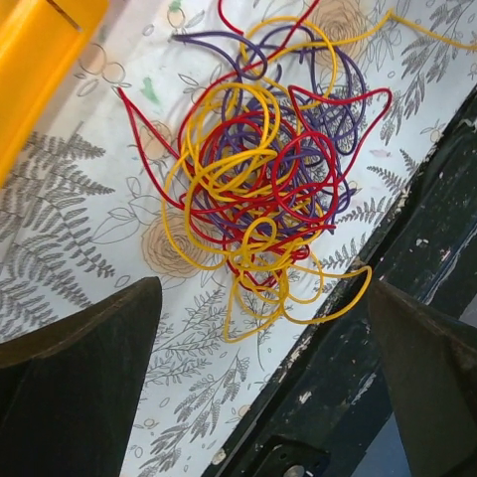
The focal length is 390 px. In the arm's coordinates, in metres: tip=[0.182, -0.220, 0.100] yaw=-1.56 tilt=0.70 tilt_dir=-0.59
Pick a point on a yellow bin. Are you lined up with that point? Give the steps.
Yellow bin: pixel (19, 45)
Where the gripper would land if lowered vertically: (205, 233)
Error right in the picture ≈ -0.072 m
Error up in the picture ≈ 0.085 m
Picture right, in the arm's axes = (cos(yaw), sin(yaw)) = (cos(-1.56), sin(-1.56)) = (0.011, -1.000)
Picture up, in the arm's axes = (-sin(yaw), cos(yaw)) = (1.000, 0.011)
Move = error right × picture right + error up × picture up = -0.072 × (0.011, -1.000) + 0.085 × (1.000, 0.011) = (0.084, 0.073) m
Goal = tip + move = (0.182, -0.220) + (0.084, 0.073) = (0.266, -0.147) m
Distance to move = √(0.084² + 0.073²) = 0.111 m
Lined up (within 0.02 m)? 0.111 ≥ 0.02, so no
